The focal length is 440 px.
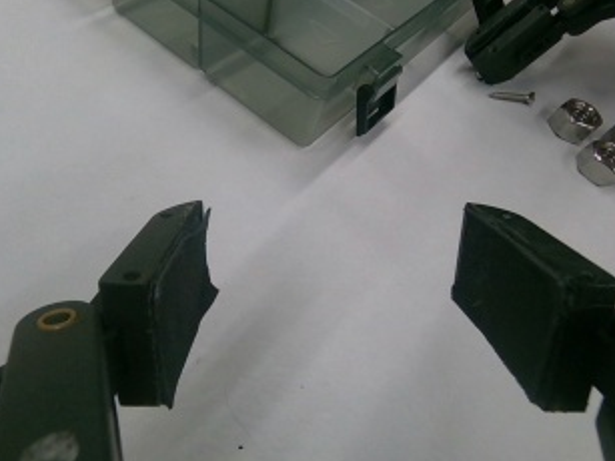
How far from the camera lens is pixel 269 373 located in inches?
5.59

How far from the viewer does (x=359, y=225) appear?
179 millimetres

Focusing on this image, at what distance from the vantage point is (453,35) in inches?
10.26

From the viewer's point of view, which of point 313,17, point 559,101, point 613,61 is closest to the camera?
point 313,17

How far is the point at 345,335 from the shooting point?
0.15 m

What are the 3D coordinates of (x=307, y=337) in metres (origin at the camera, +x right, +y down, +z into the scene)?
(0.000, 0.037, 0.151)

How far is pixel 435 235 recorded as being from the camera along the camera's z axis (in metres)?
0.18

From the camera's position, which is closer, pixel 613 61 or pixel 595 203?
pixel 595 203

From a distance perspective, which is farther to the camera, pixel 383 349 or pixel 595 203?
pixel 595 203

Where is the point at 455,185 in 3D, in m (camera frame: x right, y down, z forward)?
(0.067, -0.021, 0.201)

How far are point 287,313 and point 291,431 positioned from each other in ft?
0.13

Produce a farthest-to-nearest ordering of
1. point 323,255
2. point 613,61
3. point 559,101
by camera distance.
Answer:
point 613,61 → point 559,101 → point 323,255

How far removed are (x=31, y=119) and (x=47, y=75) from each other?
1.02 inches

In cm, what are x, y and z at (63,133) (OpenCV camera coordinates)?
(-9.9, -3.9, 17.1)

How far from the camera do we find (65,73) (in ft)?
0.61

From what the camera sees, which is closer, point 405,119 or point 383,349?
point 383,349

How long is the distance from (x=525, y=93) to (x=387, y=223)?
13.0 centimetres

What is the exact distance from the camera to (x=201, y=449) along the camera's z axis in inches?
5.00

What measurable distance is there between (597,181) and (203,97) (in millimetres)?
195

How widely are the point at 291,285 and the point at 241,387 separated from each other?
0.131 feet

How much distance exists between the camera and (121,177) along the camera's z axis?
16.6 cm

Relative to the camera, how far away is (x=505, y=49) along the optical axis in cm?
22.7

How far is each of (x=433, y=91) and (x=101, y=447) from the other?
0.23 meters
